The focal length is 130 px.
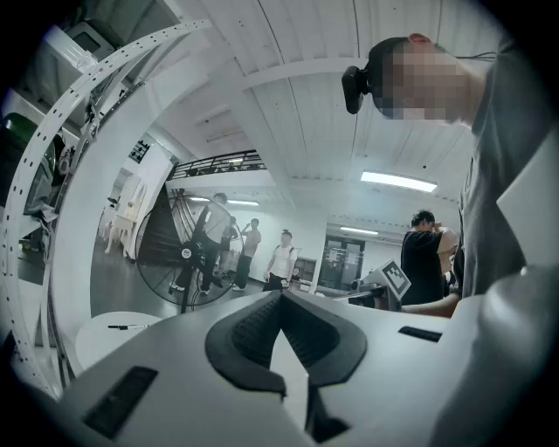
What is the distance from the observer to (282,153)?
2145 millimetres

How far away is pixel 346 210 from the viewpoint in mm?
3554

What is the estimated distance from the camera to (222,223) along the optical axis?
35.11 inches

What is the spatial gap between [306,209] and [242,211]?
1958 mm

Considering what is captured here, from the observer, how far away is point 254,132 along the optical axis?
1.55 meters

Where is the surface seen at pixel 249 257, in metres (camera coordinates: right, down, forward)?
(-0.632, 0.709, 2.726)

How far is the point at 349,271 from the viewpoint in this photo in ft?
14.76

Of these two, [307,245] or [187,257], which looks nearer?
[187,257]

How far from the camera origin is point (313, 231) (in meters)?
3.55

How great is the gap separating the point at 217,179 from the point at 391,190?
422.1 cm

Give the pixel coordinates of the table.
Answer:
[109, 338]

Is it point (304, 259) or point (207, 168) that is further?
point (207, 168)

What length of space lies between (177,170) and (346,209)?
21.250ft

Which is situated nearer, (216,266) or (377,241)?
(216,266)

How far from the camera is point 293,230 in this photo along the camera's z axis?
3627mm

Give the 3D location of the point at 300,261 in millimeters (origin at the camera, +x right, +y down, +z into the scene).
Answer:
(550, 980, 3335)

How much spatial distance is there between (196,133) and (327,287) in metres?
8.05

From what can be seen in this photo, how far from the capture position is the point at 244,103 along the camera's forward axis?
119.1 cm
